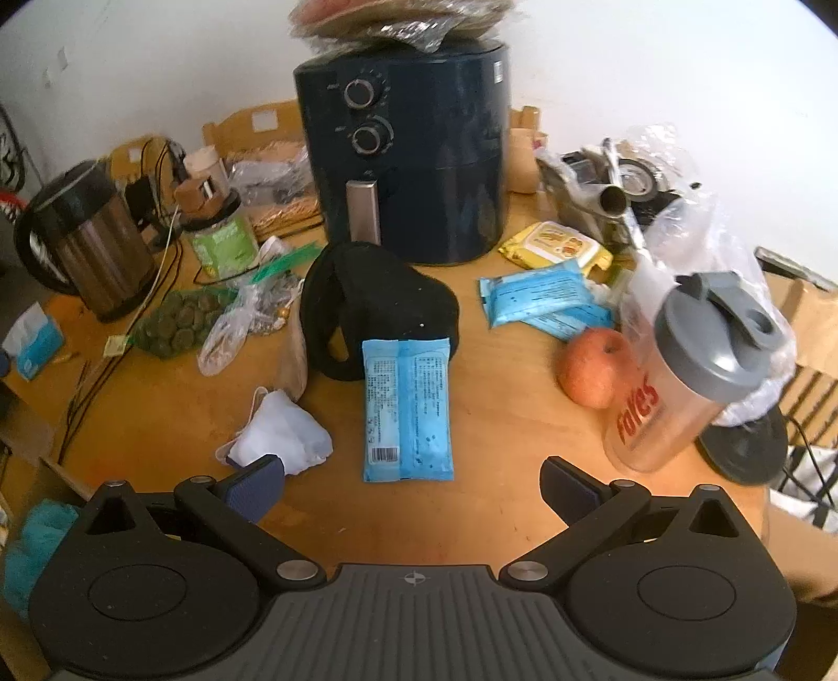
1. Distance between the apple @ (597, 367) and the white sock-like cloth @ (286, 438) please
27.5 centimeters
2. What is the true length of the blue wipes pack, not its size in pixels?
12.0 centimeters
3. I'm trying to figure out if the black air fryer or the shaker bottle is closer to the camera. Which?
The shaker bottle
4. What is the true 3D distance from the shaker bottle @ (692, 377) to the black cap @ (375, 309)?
25.1 centimeters
